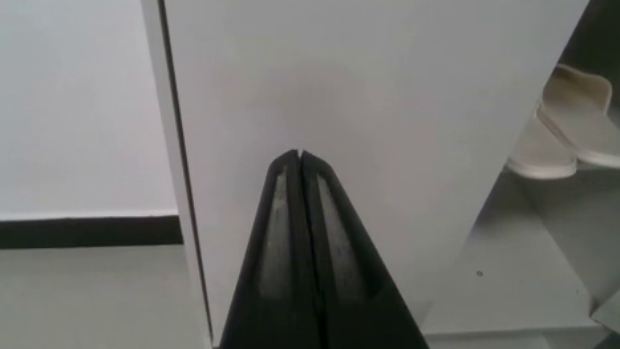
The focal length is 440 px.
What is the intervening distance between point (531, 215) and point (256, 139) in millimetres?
497

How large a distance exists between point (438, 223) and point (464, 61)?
0.138m

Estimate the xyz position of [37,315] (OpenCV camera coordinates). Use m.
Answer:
(-0.386, 0.199, 0.570)

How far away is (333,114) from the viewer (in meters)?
0.258

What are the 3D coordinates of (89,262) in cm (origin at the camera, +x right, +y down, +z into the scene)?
(-34.3, 13.6, 63.8)

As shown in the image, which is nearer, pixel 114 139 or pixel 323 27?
pixel 323 27

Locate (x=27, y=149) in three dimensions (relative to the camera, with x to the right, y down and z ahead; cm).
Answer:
(-37.4, -3.4, 53.5)

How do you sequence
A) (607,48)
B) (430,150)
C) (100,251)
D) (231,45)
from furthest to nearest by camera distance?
(100,251) > (607,48) > (430,150) > (231,45)

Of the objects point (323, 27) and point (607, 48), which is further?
point (607, 48)

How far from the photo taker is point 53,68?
472 millimetres

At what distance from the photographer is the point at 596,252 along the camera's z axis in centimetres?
52.5

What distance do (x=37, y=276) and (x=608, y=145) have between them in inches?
28.53

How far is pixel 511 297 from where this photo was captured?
52.7 cm

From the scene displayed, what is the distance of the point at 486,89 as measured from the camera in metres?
0.268

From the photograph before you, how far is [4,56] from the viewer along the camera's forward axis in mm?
455

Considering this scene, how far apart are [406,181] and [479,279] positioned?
298 millimetres

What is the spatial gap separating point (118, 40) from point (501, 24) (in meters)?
0.388

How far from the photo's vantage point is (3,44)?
0.446 meters

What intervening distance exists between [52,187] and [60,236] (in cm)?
9.5

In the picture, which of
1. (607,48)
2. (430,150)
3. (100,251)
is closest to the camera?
(430,150)

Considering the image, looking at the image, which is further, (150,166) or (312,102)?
(150,166)

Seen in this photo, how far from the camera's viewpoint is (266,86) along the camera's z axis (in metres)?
0.237

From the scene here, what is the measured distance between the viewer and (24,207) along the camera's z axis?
594mm
